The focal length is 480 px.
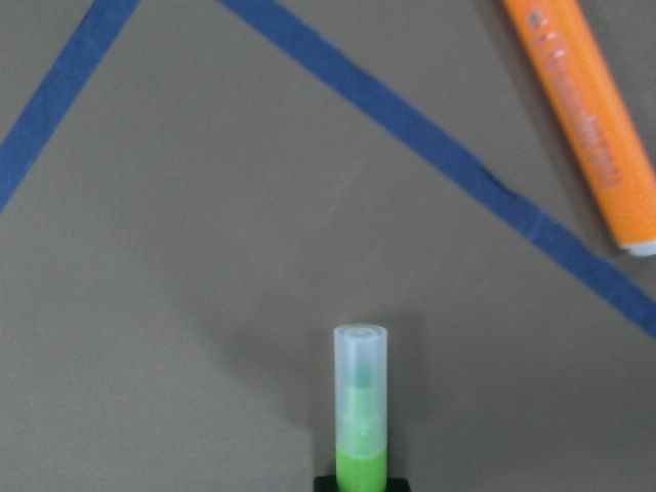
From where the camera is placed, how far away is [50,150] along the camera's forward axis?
140 mm

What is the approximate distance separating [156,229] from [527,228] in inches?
4.60

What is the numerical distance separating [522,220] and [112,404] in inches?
5.65

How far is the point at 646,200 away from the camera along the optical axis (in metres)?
0.138

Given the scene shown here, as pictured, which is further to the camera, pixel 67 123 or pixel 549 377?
pixel 549 377

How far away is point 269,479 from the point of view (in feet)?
0.519

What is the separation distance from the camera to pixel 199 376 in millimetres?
152

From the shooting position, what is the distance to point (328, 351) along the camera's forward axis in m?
0.154

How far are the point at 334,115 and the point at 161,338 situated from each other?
0.088 m

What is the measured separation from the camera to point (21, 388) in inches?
5.86

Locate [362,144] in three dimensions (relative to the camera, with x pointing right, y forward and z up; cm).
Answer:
(1.1, 14.6, 3.2)

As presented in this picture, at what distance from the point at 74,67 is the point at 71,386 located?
97 millimetres

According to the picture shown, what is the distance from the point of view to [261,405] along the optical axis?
0.508 feet

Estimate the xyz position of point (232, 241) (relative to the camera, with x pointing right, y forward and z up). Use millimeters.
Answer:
(-30, 147, 2)

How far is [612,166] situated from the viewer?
0.138m

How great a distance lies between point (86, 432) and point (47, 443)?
1.3 centimetres

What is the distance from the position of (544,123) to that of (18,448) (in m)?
0.196

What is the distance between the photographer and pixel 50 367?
14.9 centimetres

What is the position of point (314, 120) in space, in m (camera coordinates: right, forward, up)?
(-0.004, 0.144, 0.039)
